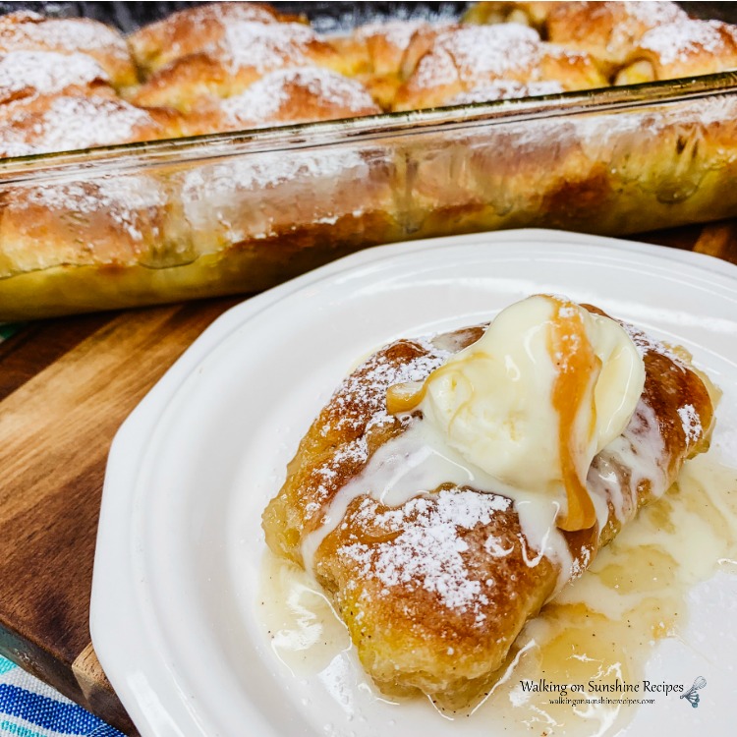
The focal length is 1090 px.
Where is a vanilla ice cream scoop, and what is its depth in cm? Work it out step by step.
Position in the image: (535, 399)
Edge pixels: (391, 411), (643, 375)
Size in pixels = √((643 - 391)² + (411 - 375)²) = 255 px
Physical size ≈ 6.3 cm
Depth = focal length · physical size / size in pixels = 1090 · 6.3 / 255 = 26.9 cm
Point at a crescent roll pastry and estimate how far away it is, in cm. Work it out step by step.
Position in the image: (476, 481)
Edge pixels: (334, 598), (656, 343)
Size in pixels = √((656 - 334)² + (598 - 343)²) = 411 px
Physical size ≈ 10.5 cm
Depth = focal length · physical size / size in pixels = 1090 · 10.5 / 411 = 27.8 cm
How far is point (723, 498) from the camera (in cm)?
30.7
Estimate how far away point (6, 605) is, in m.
0.292
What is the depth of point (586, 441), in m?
0.275
